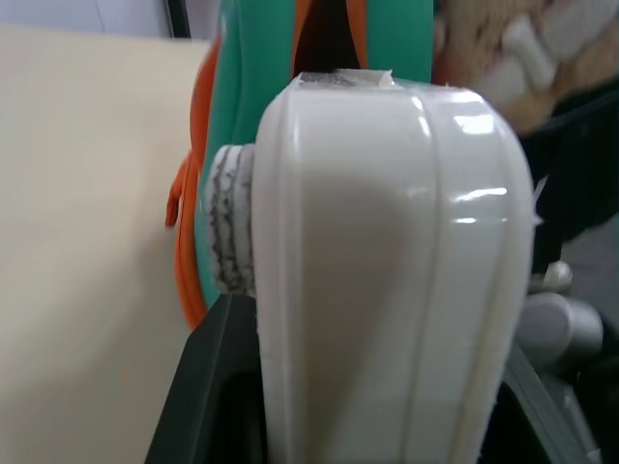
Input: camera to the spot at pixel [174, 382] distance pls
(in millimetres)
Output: The depth is 61mm.
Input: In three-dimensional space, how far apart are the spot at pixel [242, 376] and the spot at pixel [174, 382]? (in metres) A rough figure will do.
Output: Somewhere around 0.01m.
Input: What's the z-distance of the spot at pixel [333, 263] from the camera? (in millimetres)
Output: I'd estimate 62mm.
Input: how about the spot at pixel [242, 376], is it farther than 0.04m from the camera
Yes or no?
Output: Yes
